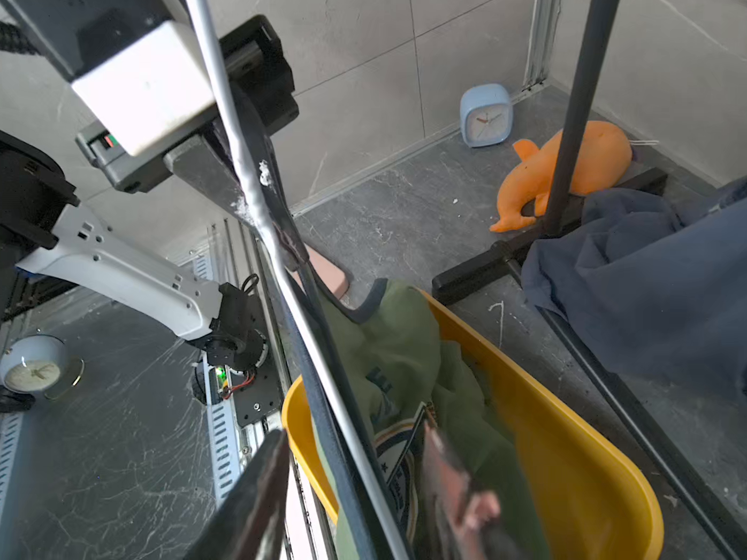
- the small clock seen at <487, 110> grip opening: 9cm
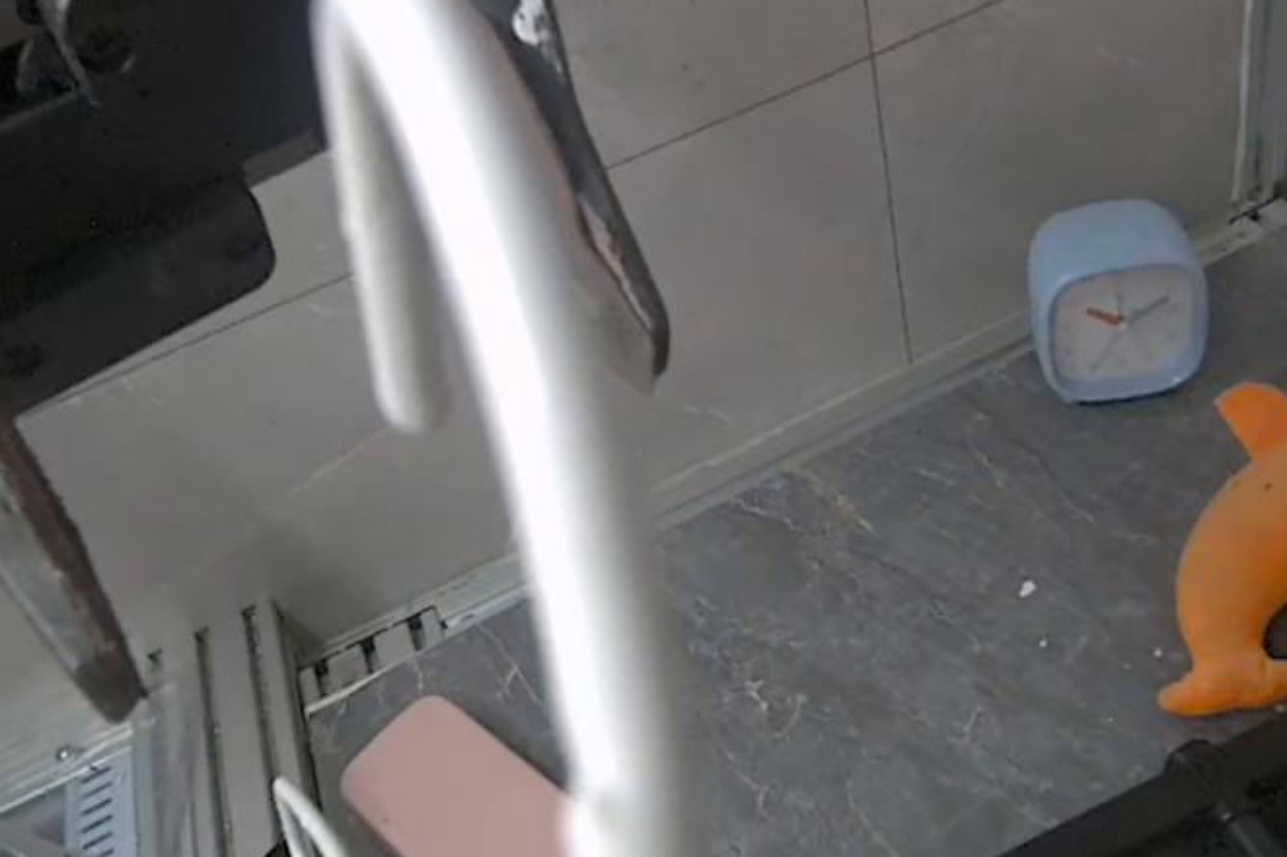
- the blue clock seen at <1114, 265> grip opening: 9cm
